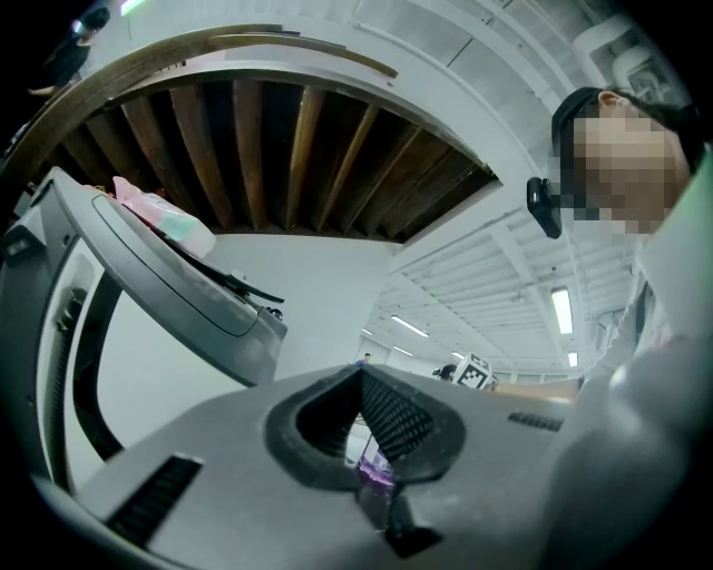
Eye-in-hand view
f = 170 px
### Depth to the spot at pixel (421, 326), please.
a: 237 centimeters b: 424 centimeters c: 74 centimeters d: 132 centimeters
b: 424 centimeters

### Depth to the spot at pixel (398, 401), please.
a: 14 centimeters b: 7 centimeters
b: 7 centimeters

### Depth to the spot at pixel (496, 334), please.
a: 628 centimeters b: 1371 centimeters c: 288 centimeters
c: 288 centimeters

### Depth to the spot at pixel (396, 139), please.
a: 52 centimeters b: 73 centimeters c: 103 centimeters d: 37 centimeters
b: 73 centimeters

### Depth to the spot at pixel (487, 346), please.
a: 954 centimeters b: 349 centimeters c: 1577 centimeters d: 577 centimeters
b: 349 centimeters

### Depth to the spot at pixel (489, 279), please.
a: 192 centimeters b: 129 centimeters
a: 192 centimeters

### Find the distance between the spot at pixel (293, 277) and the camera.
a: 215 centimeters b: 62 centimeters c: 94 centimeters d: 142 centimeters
d: 142 centimeters

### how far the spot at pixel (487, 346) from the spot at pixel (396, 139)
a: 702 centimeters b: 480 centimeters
b: 480 centimeters

